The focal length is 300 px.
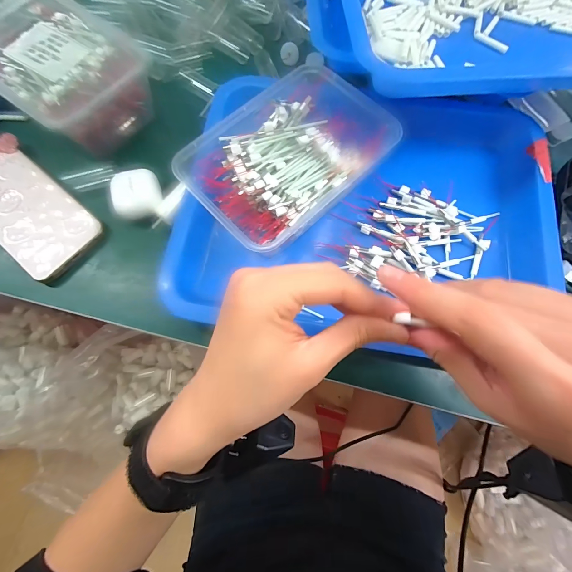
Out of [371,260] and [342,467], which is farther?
[342,467]

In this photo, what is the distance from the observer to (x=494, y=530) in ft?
2.244

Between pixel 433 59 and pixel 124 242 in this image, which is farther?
pixel 124 242

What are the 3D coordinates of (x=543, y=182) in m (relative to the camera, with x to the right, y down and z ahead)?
(0.238, -0.095, 0.266)

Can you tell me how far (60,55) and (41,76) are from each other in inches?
1.13

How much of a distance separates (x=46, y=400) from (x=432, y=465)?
66.3 centimetres

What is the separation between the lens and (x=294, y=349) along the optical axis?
13.8 cm

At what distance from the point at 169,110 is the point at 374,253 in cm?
32.4

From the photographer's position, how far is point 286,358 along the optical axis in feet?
0.449

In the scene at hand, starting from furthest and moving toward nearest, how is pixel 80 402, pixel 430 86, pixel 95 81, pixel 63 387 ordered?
pixel 80 402 → pixel 63 387 → pixel 95 81 → pixel 430 86

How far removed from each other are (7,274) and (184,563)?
39.8 cm

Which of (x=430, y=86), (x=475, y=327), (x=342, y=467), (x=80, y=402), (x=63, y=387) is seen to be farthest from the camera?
(x=80, y=402)

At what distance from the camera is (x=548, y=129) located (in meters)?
0.323

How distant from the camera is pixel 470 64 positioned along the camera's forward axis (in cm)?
24.7

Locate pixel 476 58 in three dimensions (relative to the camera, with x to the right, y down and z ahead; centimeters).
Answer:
(16.4, -19.5, 25.0)

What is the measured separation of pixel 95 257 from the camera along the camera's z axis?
0.293m

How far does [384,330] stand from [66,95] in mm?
345

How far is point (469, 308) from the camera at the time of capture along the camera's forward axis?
0.112 meters

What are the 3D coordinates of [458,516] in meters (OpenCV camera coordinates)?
(0.496, 0.662, 0.824)

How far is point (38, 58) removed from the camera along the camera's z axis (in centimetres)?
28.5

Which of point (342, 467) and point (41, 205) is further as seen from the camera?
point (342, 467)

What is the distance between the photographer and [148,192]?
0.287m

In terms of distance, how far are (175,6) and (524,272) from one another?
0.490 m
